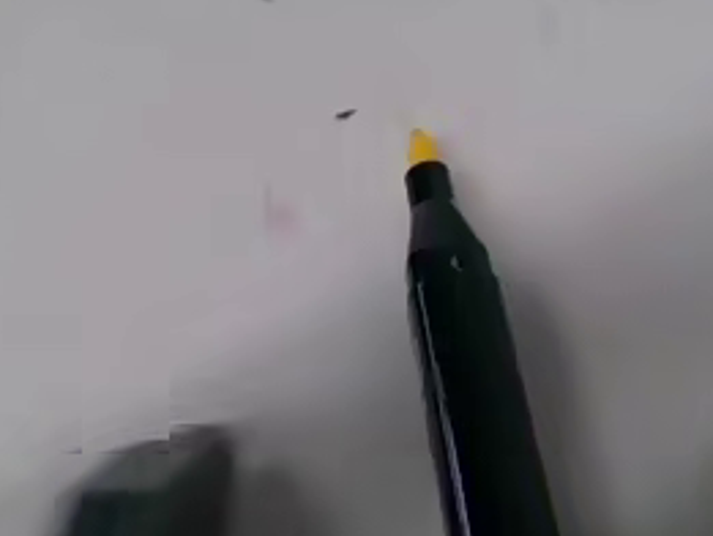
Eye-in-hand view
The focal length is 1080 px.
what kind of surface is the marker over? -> a plain, pale grey or white surface
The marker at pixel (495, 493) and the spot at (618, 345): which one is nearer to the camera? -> The marker at pixel (495, 493).
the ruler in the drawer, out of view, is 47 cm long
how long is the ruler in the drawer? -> 47 cm
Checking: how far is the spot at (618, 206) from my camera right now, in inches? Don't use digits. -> Five inches.
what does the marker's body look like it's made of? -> shiny plastic
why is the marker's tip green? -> it's not green, it's yellow
